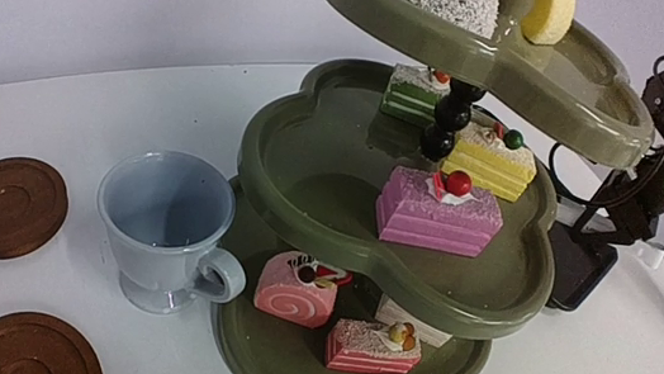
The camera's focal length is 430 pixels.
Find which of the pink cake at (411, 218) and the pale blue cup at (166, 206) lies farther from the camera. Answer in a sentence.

When the pink cake at (411, 218) and the pale blue cup at (166, 206) are compared by camera distance, the farther is the pale blue cup.

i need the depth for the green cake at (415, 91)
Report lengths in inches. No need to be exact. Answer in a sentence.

From the viewpoint of this photo, the green cake at (415, 91) is 12 in away.

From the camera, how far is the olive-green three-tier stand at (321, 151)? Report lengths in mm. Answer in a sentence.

The z-distance from the camera to the olive-green three-tier stand at (321, 151) is 273 mm.

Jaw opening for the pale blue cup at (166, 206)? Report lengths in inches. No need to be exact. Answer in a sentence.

Side to side, the width of the pale blue cup at (166, 206) is about 3 in.

